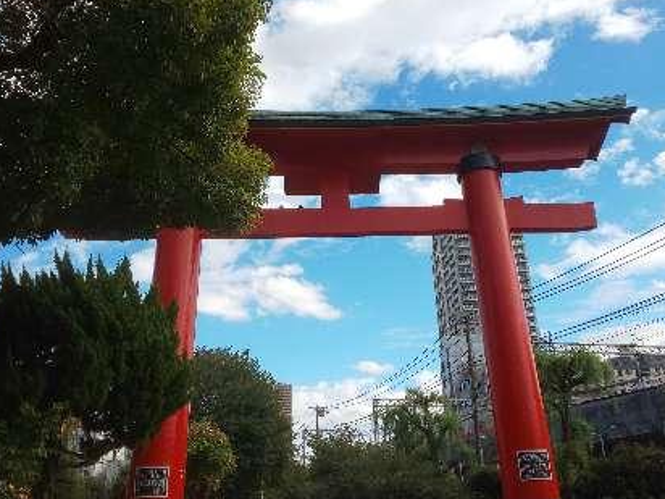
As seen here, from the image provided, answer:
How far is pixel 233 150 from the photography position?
8.84m

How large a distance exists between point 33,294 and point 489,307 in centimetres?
811

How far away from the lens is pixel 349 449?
3857 centimetres

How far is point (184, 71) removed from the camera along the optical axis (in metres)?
7.40

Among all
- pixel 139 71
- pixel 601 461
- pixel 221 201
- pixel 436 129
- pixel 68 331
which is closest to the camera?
pixel 139 71

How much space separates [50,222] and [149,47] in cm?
249

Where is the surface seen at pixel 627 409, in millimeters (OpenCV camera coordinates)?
(12846, 6968, 30462)

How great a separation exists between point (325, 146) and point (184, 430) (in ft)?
21.2

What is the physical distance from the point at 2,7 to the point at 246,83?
304 cm

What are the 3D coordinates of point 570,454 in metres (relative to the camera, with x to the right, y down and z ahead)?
(7.29, 6.27, 21.46)

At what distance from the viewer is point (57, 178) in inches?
284

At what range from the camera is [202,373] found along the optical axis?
96.3 feet

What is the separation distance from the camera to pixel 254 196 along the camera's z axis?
9.35 meters

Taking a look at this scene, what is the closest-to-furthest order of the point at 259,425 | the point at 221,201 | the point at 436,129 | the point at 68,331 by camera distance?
1. the point at 221,201
2. the point at 68,331
3. the point at 436,129
4. the point at 259,425

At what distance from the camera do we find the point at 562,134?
15351mm

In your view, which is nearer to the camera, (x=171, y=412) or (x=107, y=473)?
(x=171, y=412)

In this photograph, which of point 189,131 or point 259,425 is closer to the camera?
point 189,131

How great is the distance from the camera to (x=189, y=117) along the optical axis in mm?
7778

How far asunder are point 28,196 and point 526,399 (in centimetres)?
917

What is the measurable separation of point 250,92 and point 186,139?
0.95 metres

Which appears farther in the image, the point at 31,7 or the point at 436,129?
the point at 436,129

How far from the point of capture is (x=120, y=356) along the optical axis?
36.3 ft

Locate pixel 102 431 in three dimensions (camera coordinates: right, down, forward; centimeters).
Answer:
(-359, 286, 1136)
